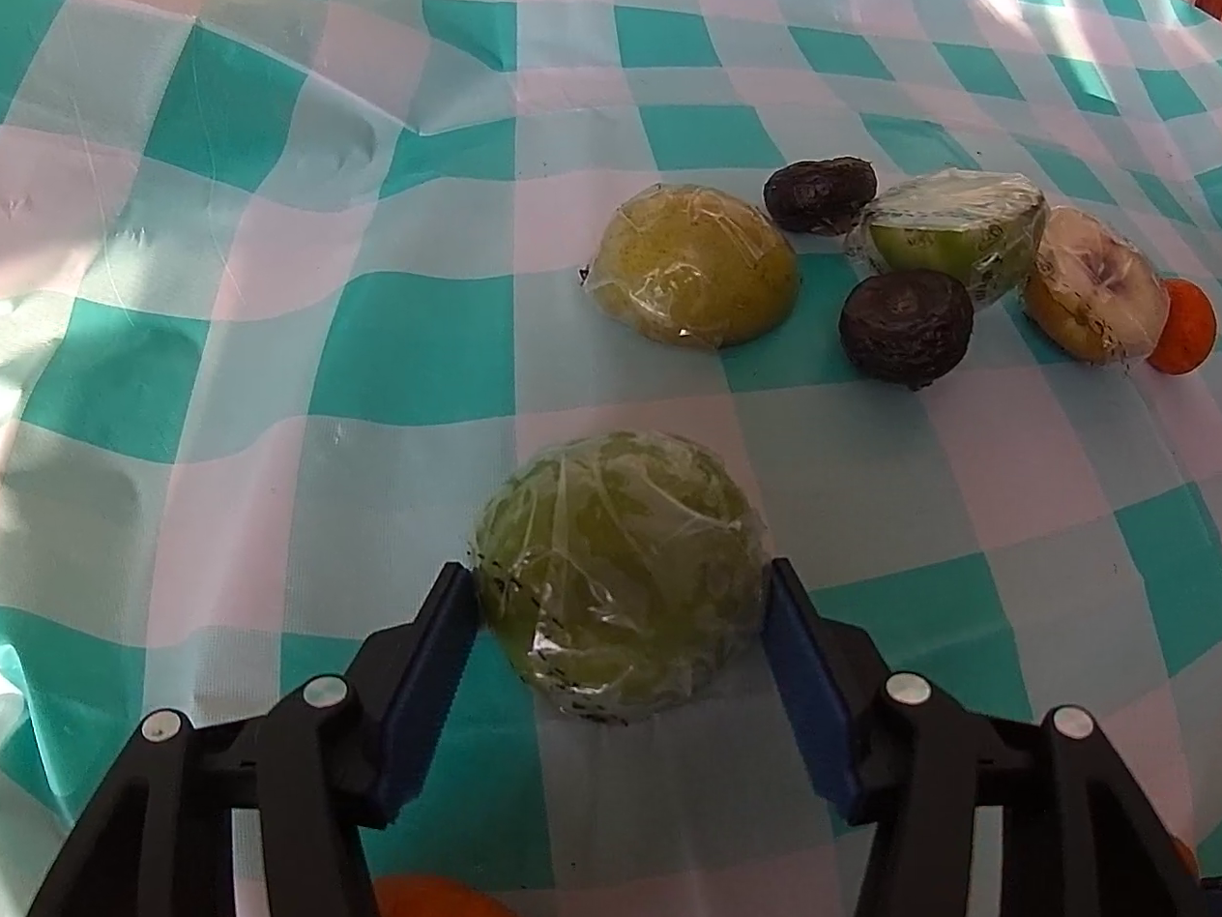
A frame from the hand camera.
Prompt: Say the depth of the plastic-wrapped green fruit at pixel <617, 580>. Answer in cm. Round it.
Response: 10cm

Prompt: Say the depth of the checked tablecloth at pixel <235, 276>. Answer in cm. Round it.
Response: 18cm

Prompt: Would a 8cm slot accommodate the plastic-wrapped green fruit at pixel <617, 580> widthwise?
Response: yes

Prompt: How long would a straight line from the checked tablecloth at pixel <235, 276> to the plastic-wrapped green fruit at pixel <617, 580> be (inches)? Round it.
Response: 7in

